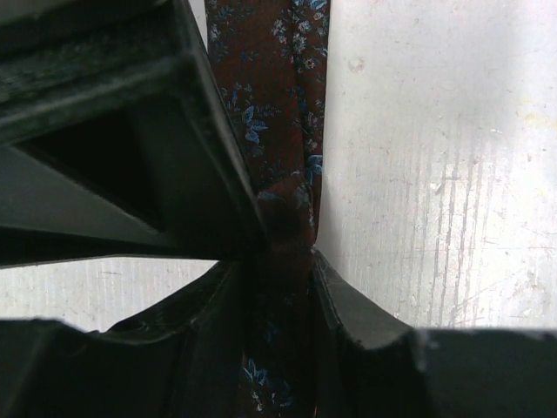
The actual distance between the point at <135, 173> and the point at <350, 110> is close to 9.5 cm.
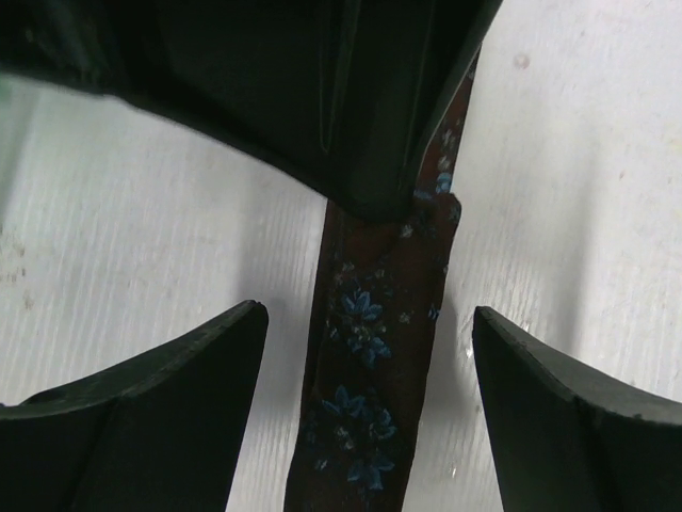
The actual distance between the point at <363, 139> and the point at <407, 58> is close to 1.9 cm.
